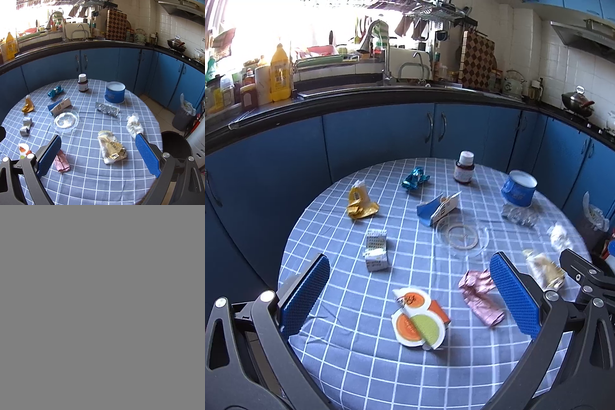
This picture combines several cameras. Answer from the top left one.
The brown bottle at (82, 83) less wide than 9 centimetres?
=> Yep
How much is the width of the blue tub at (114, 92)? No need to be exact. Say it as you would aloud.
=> Seven centimetres
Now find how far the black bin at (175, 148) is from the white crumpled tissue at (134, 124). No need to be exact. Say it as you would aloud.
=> Thirty-two centimetres
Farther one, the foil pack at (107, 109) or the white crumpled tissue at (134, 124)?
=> The foil pack
